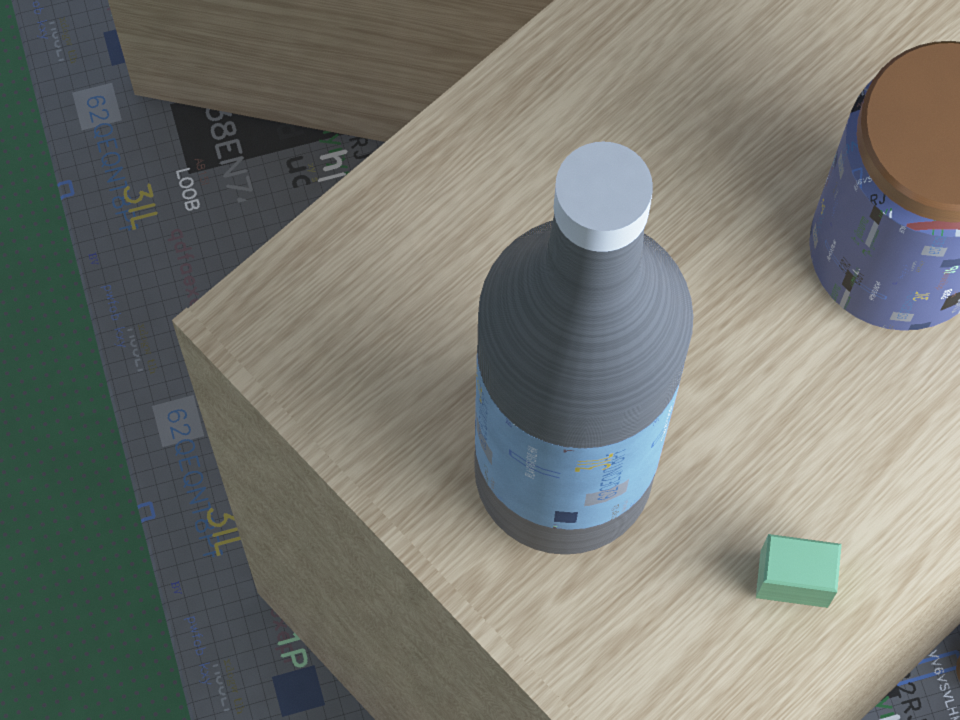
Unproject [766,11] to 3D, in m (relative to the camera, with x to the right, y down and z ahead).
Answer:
(0.130, -0.158, 1.119)

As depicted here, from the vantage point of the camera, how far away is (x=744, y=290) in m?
1.074

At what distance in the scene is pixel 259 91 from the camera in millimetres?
1591

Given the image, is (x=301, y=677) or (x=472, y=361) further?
(x=301, y=677)

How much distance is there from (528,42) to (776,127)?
11.8 centimetres

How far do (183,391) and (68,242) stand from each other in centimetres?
72.7

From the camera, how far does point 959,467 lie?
1048mm

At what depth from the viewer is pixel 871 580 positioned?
1.032 meters

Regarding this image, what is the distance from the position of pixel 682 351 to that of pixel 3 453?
4.669ft

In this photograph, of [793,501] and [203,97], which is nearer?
[793,501]

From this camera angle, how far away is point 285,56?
60.40 inches

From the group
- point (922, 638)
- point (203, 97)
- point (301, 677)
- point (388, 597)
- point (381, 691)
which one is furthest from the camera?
point (203, 97)

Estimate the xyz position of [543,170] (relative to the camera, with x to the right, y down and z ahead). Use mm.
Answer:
(28, -84, 1092)

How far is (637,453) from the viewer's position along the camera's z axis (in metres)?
0.923

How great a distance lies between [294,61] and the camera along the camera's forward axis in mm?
1538

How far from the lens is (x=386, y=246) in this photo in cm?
107.9

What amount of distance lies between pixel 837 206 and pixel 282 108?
26.39 inches

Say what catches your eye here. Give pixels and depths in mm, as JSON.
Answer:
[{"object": "block", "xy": [798, 570], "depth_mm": 1003}]
